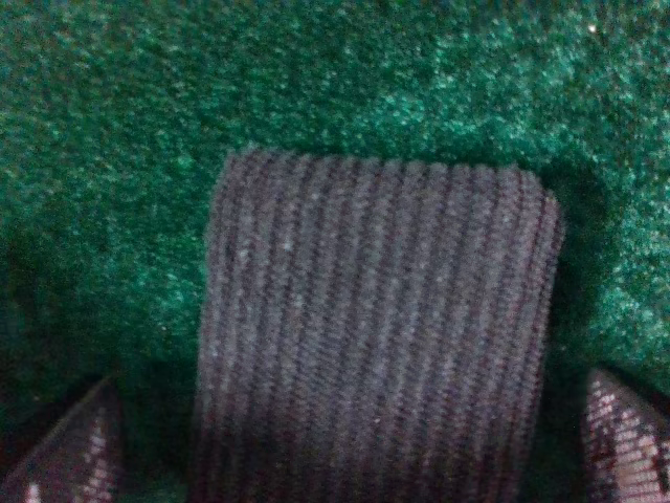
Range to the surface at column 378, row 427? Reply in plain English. The surface at column 378, row 427 sits 3.8 in from the camera.
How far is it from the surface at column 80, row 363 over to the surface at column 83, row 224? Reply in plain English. Between the surface at column 80, row 363 and the surface at column 83, row 224, the distance is 1.1 in.
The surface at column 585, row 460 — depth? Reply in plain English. The surface at column 585, row 460 lies at roughly 4.6 in from the camera.
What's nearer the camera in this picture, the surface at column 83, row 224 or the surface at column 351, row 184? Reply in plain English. For the surface at column 83, row 224 versus the surface at column 351, row 184, closer to the camera is the surface at column 351, row 184.
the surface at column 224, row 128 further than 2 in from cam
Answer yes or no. yes
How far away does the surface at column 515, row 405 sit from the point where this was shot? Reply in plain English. Judging by eye, the surface at column 515, row 405 is 3.7 in from the camera.
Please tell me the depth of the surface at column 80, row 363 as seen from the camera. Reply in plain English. Looking through the camera, the surface at column 80, row 363 is about 5.1 in away.
